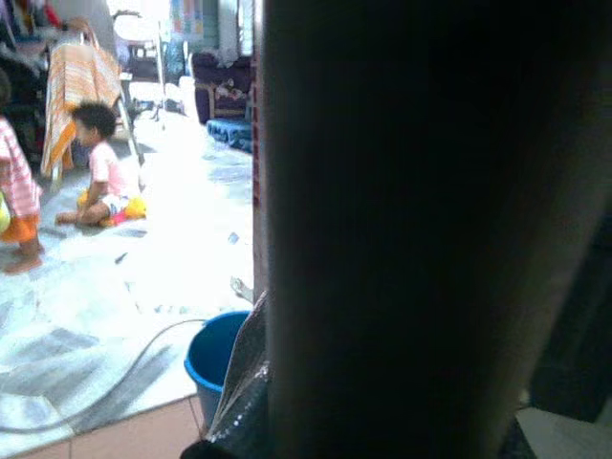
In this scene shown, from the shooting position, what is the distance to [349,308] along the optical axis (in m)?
0.067

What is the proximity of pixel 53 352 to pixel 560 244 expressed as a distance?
1.441 meters

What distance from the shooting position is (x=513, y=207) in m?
0.061

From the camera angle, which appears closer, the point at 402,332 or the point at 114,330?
the point at 402,332

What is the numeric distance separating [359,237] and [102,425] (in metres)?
1.166

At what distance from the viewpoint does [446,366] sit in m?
0.068

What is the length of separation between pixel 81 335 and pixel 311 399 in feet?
4.696

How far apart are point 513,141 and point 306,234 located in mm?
35

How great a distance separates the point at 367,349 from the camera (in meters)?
0.068

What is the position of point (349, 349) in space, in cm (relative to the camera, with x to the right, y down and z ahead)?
(0.8, 2.2, 6.9)

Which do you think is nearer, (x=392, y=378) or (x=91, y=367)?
(x=392, y=378)

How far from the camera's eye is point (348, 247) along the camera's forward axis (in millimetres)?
65

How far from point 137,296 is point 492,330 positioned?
1.561 metres

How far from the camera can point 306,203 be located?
0.208ft

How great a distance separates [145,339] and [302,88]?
1356 mm

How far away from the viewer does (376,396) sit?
0.071 metres

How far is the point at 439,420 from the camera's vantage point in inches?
2.84

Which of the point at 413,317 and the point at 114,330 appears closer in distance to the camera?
the point at 413,317

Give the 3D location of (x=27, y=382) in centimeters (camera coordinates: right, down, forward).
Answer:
(-77.4, 44.2, 108.5)

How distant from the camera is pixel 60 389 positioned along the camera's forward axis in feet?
3.502

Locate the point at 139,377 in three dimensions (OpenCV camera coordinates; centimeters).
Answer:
(-47.8, 43.9, 111.6)
